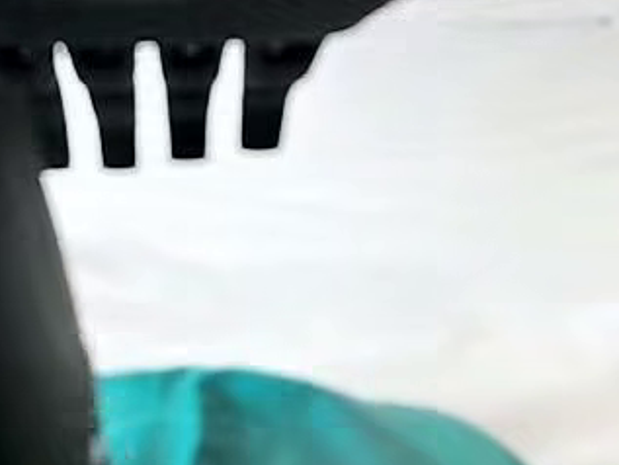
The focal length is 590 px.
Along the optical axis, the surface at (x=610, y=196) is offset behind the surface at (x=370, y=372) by 177 mm.
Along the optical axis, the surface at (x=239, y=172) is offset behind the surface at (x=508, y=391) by 279 mm.
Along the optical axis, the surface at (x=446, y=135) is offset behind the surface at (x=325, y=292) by 260 mm.
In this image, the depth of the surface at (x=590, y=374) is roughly 333 mm.
